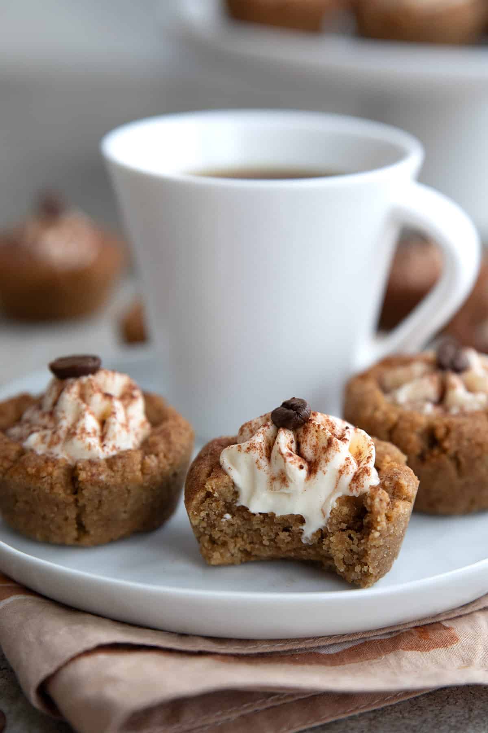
farther object (the white coffee mug at (277,253) | the baked cookie crust at (279,536)): the white coffee mug
additional distance pixel (240,6) beyond the chocolate coffee bean at (75,366): 209 millimeters
camera-to-whipped cream swirl at (299,468) distance: 292 millimeters
the rim of mug at (249,114) observed depth: 392 millimeters
d(the rim of mug at (249,114), pixel (2,431)): 125 millimeters
range to pixel (341,457): 293 millimeters
distance between the baked cookie crust at (279,536) and pixel (240,6): 290 millimeters
